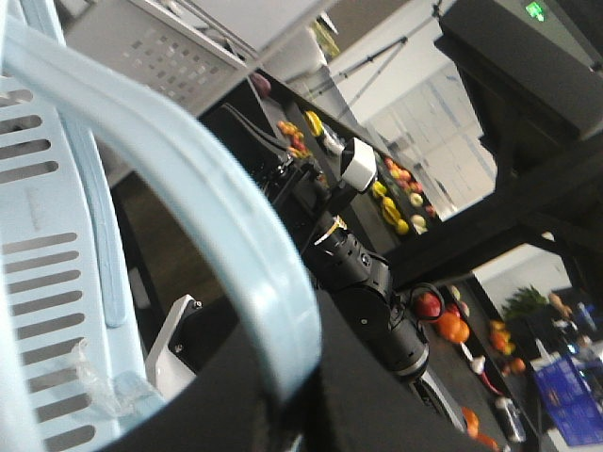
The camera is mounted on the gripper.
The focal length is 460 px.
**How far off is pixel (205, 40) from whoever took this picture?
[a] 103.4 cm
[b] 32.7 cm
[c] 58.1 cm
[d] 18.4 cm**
a

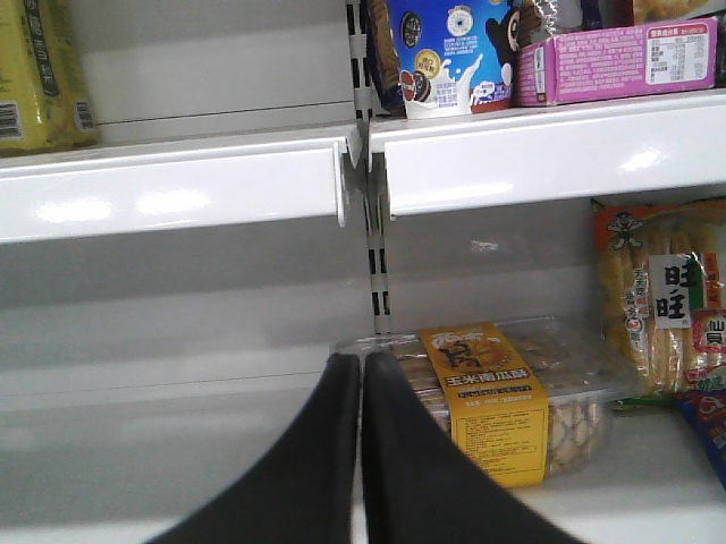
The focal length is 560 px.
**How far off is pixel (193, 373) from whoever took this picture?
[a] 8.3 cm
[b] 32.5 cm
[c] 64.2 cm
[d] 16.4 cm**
c

